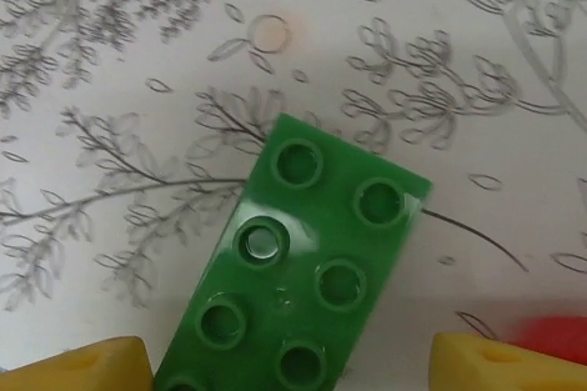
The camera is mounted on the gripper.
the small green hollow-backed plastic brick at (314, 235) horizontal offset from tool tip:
Right by 5 millimeters
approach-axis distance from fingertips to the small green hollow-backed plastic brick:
7 millimeters
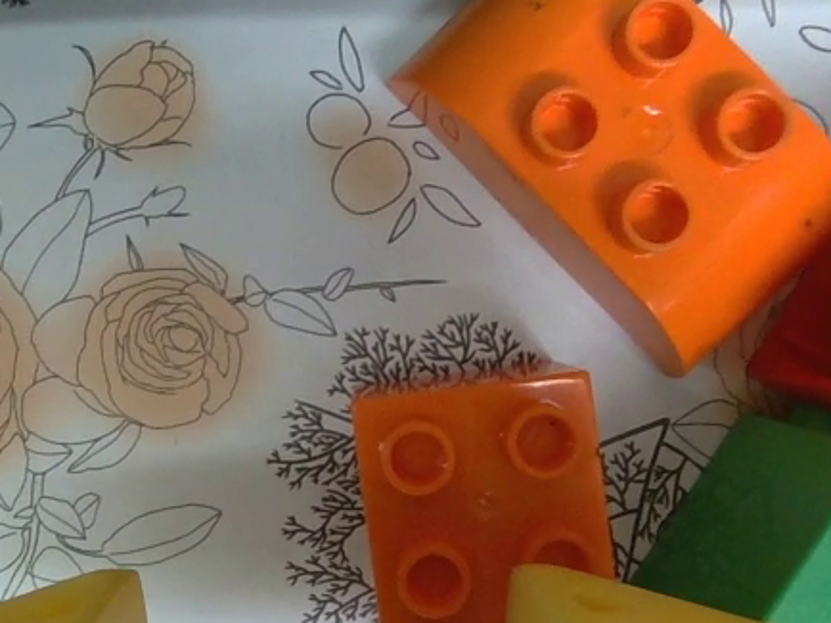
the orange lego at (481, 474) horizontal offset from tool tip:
Right by 20 millimeters
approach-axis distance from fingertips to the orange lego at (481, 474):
11 millimeters
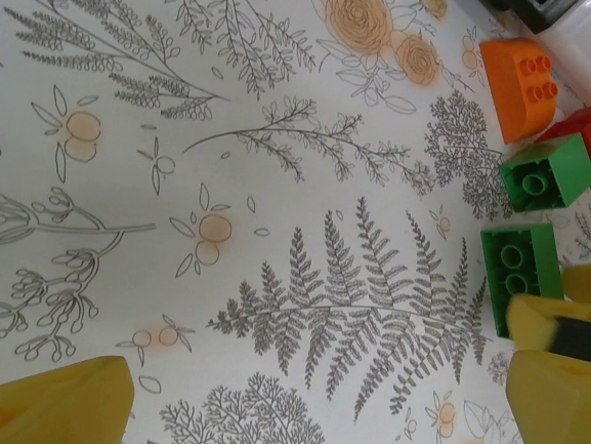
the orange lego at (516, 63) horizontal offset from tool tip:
Right by 116 millimeters
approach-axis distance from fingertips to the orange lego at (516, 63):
177 millimeters
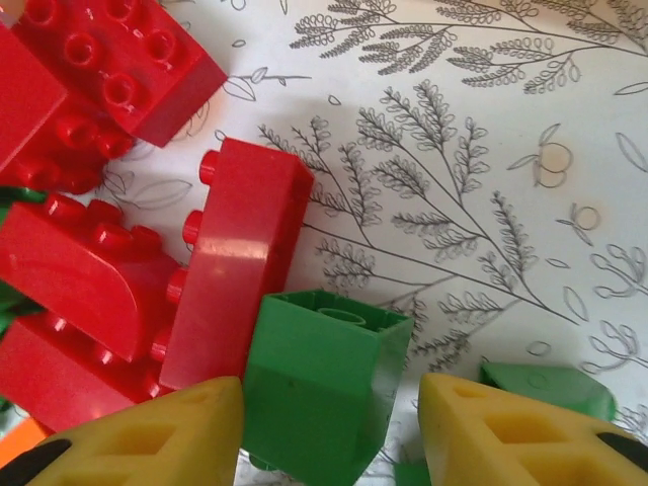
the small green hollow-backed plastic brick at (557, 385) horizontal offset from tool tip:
Right by 62 millimeters
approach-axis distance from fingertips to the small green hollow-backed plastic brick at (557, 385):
11 millimeters
